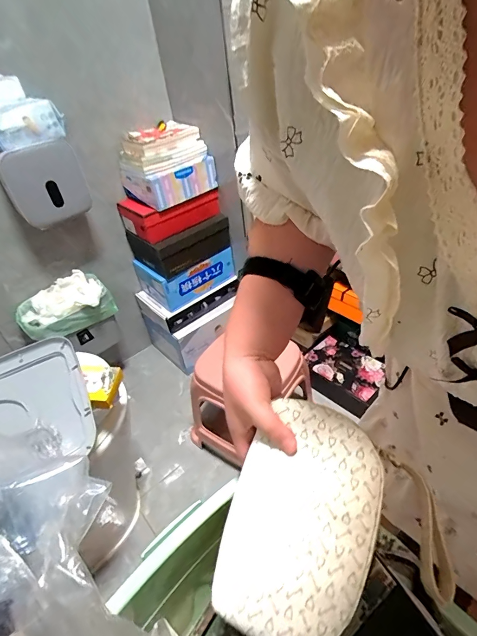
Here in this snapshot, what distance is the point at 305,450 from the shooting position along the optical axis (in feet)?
1.066

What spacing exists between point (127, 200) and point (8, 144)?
1.409 feet

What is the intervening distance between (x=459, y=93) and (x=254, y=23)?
0.119 meters

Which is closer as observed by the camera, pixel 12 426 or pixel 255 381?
pixel 255 381

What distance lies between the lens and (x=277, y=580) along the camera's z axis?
28.8cm

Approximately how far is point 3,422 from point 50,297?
546mm

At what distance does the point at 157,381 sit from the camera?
4.669 feet

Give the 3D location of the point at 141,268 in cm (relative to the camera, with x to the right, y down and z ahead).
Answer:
(-36.1, -18.4, 131.6)

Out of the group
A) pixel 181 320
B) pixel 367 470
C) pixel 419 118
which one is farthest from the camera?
pixel 181 320

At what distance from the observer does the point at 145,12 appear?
1273 mm

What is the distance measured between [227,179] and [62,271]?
76.6cm

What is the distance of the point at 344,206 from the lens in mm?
236

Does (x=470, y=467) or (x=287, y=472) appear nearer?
(x=287, y=472)

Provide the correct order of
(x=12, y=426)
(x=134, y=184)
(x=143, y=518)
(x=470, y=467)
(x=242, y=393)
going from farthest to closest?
(x=134, y=184) → (x=143, y=518) → (x=12, y=426) → (x=470, y=467) → (x=242, y=393)

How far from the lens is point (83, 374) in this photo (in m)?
0.708

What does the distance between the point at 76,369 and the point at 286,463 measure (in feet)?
1.673

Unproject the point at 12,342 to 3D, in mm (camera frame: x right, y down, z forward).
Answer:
(-782, 86, 1221)

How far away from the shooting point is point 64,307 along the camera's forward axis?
110.4 cm

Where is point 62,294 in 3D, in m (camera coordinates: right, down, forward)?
(-0.572, -0.078, 1.145)

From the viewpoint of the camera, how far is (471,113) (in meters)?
0.165

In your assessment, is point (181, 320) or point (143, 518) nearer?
point (143, 518)

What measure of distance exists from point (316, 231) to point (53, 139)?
985 mm

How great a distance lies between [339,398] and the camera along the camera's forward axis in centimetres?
116.6
